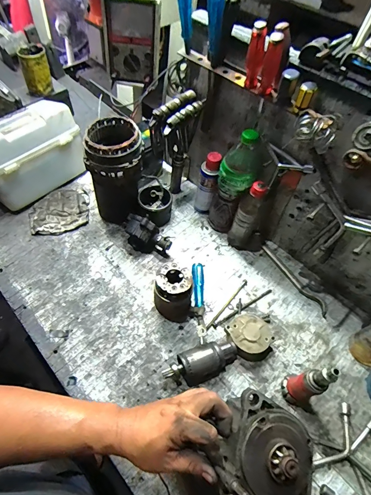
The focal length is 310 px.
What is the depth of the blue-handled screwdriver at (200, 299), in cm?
67.2
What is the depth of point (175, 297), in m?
0.60
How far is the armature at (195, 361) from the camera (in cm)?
59.0
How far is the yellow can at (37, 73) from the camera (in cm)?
89.7
